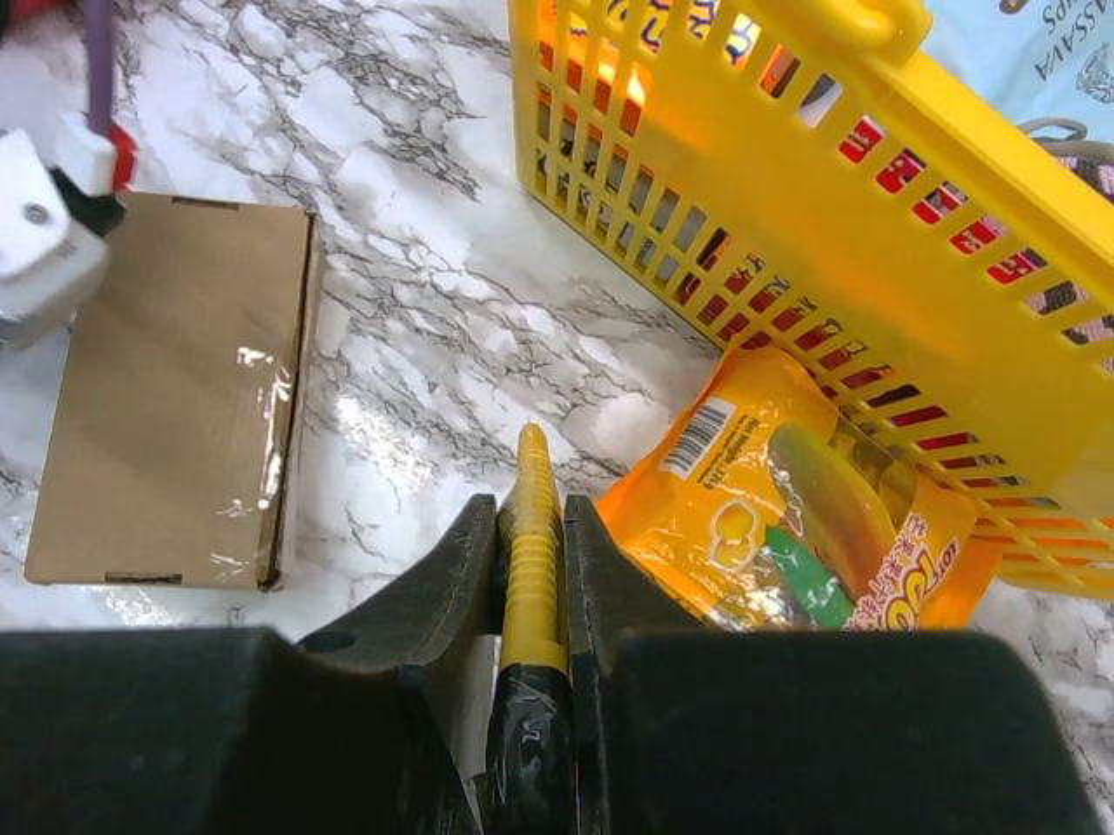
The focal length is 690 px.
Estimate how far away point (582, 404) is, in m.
0.386
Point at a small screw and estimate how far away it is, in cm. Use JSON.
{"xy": [37, 216], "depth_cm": 20.5}
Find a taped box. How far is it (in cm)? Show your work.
Position in the image: (171, 461)
Edge pixels: (156, 582), (198, 200)
Apparent size = √((198 - 156)² + (582 - 200)²) = 384 px
True size ≈ 17.7 cm
Distance = focal length · true size / apparent size = 690 · 17.7 / 384 = 31.8 cm
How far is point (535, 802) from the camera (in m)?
0.075
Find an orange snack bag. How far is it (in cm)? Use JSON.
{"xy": [768, 514], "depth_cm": 31.4}
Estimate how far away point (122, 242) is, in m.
0.312
